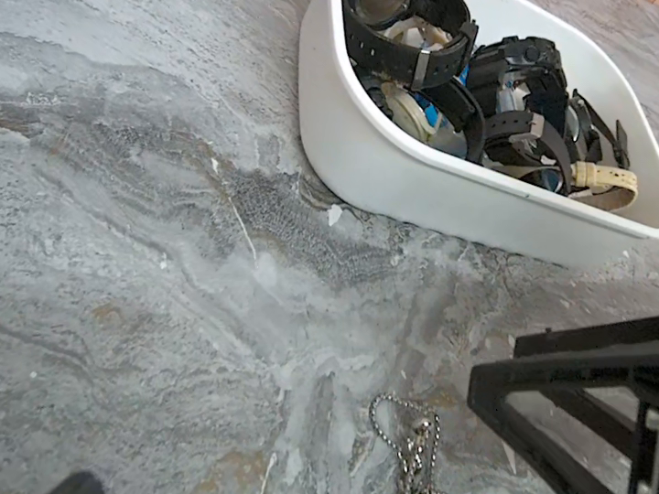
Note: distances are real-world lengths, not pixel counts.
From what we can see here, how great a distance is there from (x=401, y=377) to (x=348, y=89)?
0.121 meters

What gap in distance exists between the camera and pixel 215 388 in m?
0.244

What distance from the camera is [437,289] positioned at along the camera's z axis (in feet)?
1.042

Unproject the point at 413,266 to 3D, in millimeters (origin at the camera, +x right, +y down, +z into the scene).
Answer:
(44, 8, 317)

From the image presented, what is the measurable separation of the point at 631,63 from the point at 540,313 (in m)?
0.370

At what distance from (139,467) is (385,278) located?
13.0 centimetres

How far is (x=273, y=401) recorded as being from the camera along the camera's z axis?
252 mm

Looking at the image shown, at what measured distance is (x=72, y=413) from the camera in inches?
8.71

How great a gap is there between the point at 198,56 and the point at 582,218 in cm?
21.1

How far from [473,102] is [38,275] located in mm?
206

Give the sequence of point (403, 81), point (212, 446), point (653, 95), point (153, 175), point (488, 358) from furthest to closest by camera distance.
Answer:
1. point (653, 95)
2. point (488, 358)
3. point (403, 81)
4. point (153, 175)
5. point (212, 446)

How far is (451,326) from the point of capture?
0.311 m

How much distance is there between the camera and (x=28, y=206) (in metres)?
0.242

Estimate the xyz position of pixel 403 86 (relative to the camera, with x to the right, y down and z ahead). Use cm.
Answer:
(4.0, -8.1, 31.9)

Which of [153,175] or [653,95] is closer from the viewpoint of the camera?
[153,175]

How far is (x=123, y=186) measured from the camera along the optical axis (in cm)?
26.3

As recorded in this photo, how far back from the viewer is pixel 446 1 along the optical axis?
12.50 inches

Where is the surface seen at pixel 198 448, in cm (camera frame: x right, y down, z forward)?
(-4.3, 6.3, 23.3)

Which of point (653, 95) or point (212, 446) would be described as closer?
point (212, 446)

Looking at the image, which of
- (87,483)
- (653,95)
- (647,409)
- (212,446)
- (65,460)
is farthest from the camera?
(653,95)

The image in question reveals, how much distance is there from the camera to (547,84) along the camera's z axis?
0.365 meters

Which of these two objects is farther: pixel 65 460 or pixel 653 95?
pixel 653 95

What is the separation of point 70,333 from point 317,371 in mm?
92
